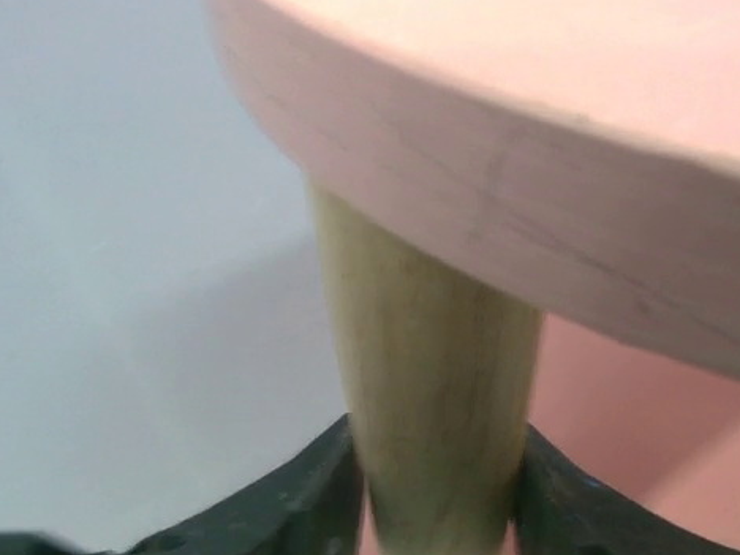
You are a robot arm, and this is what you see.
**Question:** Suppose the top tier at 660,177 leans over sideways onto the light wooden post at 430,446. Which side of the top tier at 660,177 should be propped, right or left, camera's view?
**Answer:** left

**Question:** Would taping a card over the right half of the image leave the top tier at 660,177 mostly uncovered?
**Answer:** no

